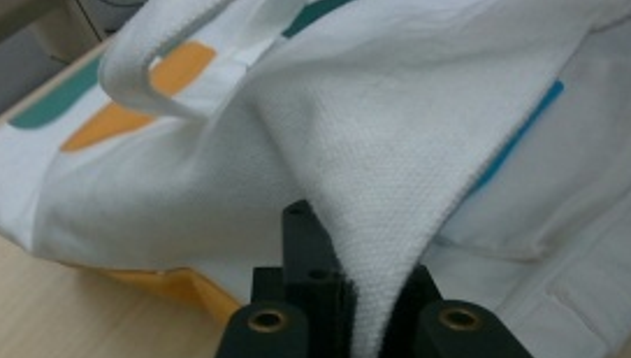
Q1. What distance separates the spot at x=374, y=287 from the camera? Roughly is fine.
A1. That's 8 centimeters.

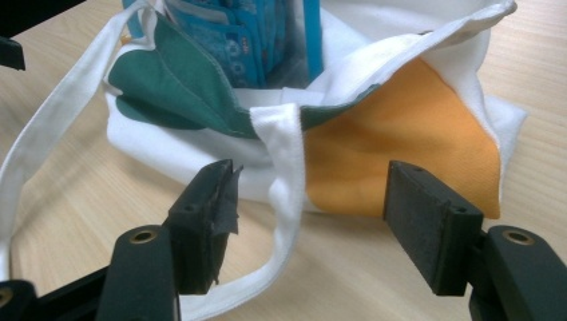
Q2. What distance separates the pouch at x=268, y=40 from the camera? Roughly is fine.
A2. That's 20 centimeters.

